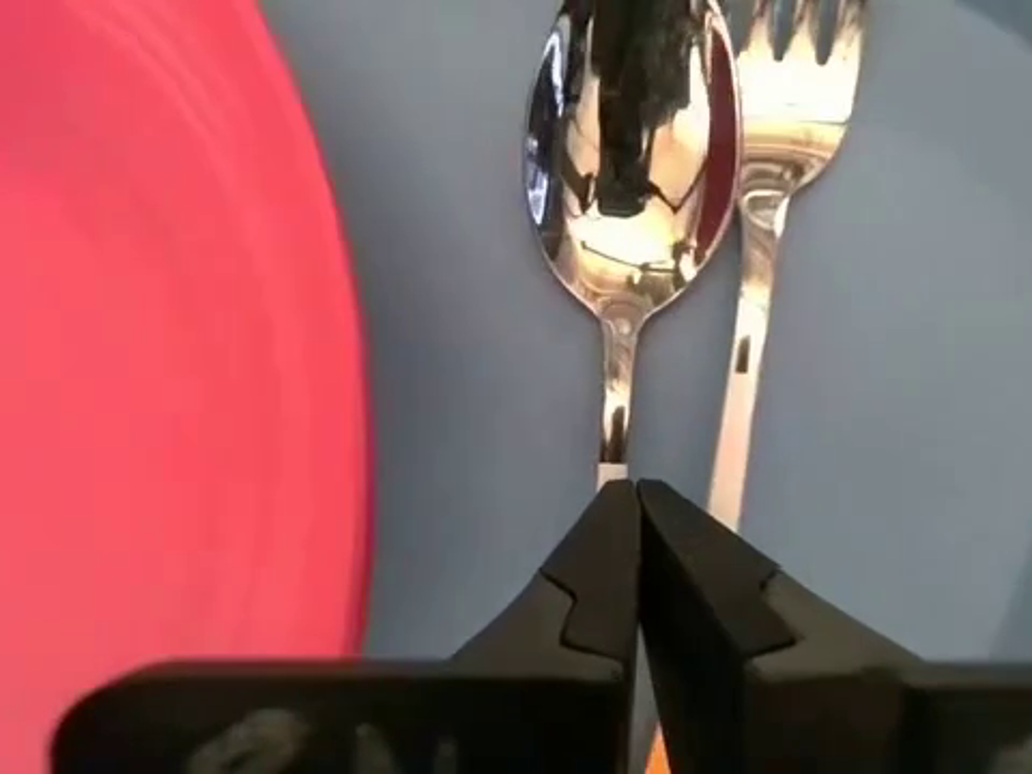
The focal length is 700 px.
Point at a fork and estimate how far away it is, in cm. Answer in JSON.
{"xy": [798, 87], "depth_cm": 11.5}
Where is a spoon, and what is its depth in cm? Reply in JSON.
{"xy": [631, 138], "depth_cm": 11.2}
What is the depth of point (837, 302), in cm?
11.6
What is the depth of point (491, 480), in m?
0.122
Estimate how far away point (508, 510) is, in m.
0.121
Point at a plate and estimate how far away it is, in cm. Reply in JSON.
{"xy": [130, 527], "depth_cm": 12.1}
